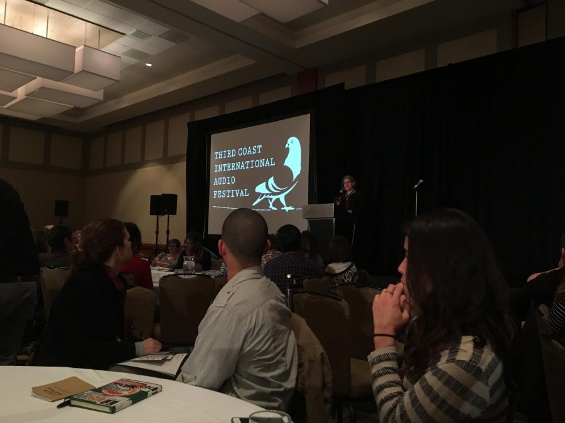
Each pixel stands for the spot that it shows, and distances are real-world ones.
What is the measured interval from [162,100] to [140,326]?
796 cm

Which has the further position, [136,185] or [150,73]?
[136,185]

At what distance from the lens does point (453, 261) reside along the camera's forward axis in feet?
3.59

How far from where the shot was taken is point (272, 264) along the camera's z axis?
3.22m

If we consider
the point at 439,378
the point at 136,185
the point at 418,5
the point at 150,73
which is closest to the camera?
the point at 439,378

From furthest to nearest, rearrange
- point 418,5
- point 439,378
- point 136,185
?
point 136,185
point 418,5
point 439,378

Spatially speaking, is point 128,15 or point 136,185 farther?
point 136,185

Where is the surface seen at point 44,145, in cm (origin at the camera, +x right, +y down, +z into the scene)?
(-629, -174, 1209)

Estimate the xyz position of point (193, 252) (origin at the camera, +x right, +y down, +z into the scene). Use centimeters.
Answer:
(-114, 52, 586)

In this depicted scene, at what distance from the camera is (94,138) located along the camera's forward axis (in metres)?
12.7

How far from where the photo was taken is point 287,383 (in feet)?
4.56

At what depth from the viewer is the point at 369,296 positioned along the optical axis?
104 inches

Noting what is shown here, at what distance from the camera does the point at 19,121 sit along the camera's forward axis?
1160cm

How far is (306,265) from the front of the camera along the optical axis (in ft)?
10.5

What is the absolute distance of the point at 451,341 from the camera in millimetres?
1061

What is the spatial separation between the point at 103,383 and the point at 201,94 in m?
8.70

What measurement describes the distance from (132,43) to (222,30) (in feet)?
6.15

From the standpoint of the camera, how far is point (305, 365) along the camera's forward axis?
4.61 feet

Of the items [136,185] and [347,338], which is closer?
[347,338]

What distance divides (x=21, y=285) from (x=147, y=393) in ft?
4.39

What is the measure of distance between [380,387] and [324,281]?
1.85 metres

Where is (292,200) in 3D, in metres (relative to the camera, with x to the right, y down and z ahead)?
(0.16, -0.18, 7.45)

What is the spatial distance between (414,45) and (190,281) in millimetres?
5113
